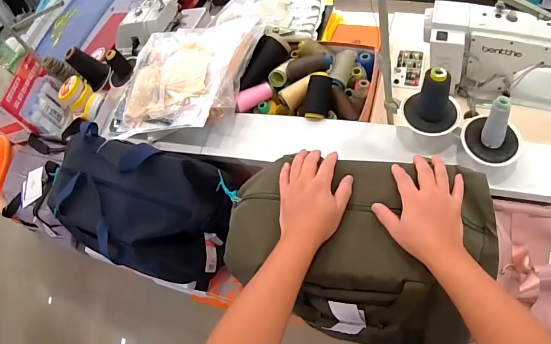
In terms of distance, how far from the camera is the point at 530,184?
59.7cm

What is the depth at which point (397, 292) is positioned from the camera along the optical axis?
0.51 m

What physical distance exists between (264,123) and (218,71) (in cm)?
16.6

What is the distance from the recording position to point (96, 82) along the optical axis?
3.637ft

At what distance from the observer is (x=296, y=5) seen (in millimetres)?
1004

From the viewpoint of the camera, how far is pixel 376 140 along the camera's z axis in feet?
2.43

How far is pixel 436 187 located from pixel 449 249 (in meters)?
0.10

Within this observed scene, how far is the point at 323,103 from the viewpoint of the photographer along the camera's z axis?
81.1cm

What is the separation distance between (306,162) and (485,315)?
35.6 cm

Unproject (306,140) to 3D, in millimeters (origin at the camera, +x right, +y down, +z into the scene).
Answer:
(65, -67, 793)

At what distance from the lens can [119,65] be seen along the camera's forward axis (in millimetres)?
1075

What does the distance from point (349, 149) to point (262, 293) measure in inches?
15.54

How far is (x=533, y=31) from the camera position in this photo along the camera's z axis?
25.64 inches

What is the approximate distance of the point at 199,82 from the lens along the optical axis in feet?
2.79

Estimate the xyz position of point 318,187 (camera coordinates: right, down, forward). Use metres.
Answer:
(0.064, 0.023, 0.558)

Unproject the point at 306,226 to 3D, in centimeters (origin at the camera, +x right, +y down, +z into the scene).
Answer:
(4.3, 7.7, 52.5)

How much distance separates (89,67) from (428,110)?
1.02 meters
